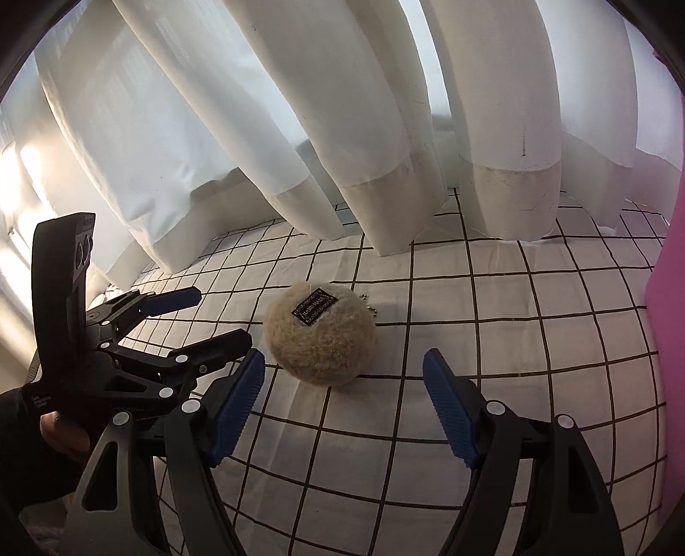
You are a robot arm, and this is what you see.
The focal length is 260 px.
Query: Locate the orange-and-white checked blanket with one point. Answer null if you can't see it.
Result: null
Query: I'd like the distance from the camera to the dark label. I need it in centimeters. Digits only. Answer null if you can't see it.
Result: 15.4
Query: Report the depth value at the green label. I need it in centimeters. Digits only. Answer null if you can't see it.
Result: null
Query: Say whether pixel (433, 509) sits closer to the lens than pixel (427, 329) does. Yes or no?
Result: yes
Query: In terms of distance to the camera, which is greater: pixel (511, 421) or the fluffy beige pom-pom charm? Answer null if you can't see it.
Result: fluffy beige pom-pom charm
